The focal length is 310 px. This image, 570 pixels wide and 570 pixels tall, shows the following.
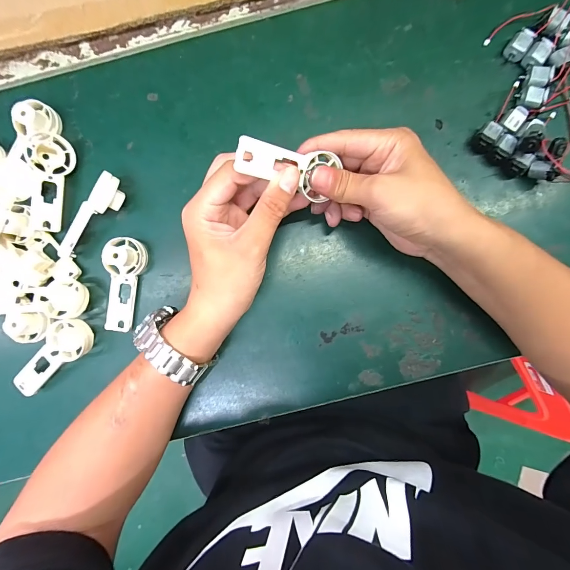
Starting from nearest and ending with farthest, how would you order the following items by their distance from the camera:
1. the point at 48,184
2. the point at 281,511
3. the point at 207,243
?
the point at 207,243
the point at 281,511
the point at 48,184

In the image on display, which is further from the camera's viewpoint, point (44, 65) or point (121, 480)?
point (44, 65)

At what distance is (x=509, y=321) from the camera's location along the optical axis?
0.270m

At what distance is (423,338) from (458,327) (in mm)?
37

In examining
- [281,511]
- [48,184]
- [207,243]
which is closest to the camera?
[207,243]

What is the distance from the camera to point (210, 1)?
0.308 metres

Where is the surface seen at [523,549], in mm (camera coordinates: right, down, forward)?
(145, 160, 187)

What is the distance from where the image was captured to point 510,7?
1.009ft

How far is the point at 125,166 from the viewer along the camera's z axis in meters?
0.322

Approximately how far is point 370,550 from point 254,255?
0.678 ft

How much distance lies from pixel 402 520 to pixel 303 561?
0.283 feet

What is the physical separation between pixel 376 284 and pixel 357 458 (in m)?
0.185

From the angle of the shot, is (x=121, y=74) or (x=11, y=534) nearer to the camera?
(x=11, y=534)

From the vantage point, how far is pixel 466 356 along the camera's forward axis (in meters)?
0.311

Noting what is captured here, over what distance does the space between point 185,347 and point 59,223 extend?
19.7 cm

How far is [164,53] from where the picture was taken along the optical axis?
0.325 metres

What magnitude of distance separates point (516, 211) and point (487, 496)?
10.18 inches

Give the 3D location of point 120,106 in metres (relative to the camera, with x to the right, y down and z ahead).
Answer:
(-0.171, -0.185, 0.321)

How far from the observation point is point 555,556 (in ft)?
0.592

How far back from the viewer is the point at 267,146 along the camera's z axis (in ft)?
0.723

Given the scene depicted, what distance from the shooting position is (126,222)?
1.063ft

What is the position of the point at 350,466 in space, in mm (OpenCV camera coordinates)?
(66, 182, 311)
